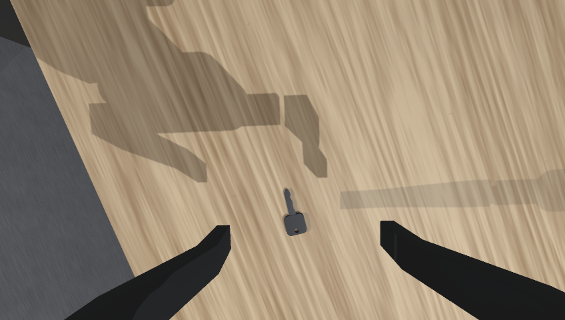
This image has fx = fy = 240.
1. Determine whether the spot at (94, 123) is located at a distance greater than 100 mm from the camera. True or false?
true
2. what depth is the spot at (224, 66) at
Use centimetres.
roughly 21.0 cm
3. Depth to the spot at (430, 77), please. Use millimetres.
roughly 211 mm
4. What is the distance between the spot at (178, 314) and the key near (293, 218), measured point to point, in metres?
roughly 0.146 m
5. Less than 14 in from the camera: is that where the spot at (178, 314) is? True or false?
true
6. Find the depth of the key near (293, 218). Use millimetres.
roughly 217 mm
